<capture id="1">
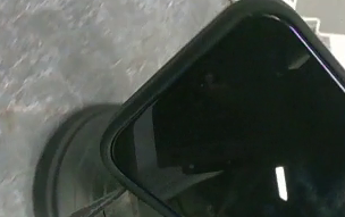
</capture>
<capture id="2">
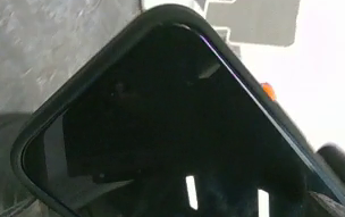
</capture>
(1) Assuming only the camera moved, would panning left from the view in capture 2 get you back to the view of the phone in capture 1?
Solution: Yes.
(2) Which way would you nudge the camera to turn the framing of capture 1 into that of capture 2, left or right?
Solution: Right.
